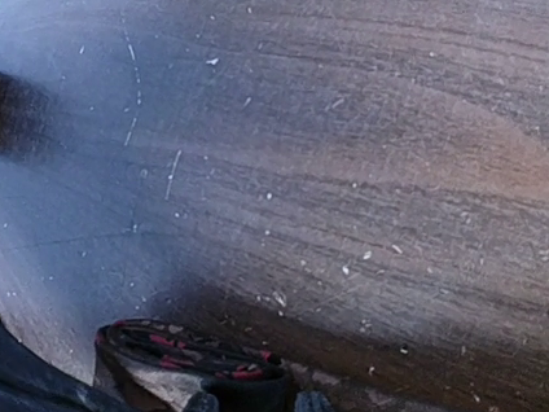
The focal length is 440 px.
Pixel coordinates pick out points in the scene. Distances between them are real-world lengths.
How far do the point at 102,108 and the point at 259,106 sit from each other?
0.10m

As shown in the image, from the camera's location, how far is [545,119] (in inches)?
3.36

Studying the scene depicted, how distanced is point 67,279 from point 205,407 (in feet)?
0.44

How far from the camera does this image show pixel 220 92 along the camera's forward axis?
149 millimetres

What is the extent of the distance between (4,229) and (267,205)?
216 mm

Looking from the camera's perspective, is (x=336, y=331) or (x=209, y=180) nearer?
(x=336, y=331)

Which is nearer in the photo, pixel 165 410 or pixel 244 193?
pixel 165 410

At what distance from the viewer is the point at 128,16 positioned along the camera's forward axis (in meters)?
0.20

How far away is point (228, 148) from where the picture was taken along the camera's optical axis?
0.465ft

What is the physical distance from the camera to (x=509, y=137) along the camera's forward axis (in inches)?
3.56

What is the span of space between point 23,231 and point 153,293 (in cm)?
13.3

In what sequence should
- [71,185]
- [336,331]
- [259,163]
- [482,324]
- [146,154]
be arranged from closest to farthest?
1. [482,324]
2. [336,331]
3. [259,163]
4. [146,154]
5. [71,185]

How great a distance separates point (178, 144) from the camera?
158mm

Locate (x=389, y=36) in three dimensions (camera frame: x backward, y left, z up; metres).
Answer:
(-0.113, -0.032, 0.046)

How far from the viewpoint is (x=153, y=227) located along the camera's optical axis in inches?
6.23

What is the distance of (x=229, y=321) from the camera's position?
0.13 metres

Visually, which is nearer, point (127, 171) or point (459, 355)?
point (459, 355)

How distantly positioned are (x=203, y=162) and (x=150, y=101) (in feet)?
0.15

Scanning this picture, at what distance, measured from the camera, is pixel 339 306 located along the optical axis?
109 mm

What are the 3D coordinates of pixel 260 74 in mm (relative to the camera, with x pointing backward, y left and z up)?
(-139, 4, 43)

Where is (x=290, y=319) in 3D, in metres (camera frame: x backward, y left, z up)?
(-0.117, -0.005, -0.031)

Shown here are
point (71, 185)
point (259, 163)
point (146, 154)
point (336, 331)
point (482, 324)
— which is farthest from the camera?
point (71, 185)

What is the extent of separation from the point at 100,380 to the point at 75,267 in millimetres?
87
